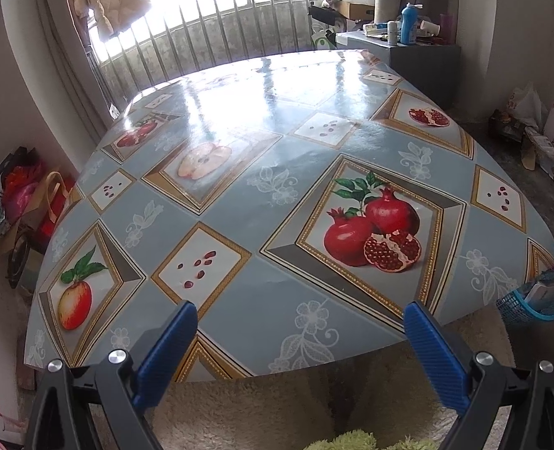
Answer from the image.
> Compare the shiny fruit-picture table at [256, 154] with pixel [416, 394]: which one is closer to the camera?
pixel [416, 394]
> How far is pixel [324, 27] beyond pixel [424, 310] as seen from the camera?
around 158.8 centimetres
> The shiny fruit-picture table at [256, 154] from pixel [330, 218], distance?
around 11.4 centimetres
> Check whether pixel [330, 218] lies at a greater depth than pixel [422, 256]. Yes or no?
yes
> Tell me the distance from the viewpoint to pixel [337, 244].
around 18.9 centimetres
